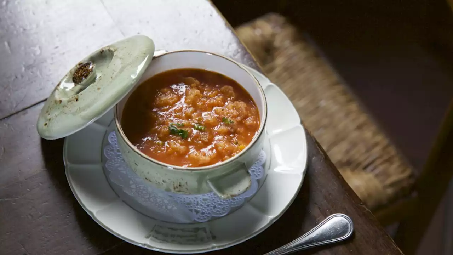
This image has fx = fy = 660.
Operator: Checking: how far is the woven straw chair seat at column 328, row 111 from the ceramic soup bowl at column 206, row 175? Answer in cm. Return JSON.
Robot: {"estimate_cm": 36.5}
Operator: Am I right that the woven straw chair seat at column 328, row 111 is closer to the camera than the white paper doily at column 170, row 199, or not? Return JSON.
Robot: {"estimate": false}
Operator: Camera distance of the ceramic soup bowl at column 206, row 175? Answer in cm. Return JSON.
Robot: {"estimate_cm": 56.9}
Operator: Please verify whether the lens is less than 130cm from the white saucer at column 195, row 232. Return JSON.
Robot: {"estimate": true}
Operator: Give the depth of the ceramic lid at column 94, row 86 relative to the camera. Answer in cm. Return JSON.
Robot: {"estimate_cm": 58.4}
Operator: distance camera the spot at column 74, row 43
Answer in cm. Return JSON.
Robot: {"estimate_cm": 72.8}
